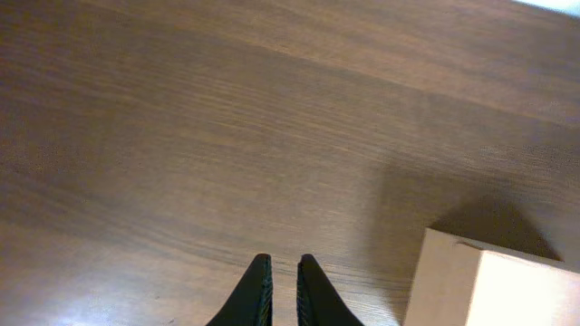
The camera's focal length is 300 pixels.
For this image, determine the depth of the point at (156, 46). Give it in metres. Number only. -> 0.362
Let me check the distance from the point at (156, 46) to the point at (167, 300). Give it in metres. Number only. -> 0.311
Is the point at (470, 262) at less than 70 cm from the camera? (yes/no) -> Yes
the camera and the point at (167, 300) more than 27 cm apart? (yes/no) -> Yes
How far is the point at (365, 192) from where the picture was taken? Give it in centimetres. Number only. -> 37.2
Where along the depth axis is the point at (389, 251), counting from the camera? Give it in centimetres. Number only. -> 37.1
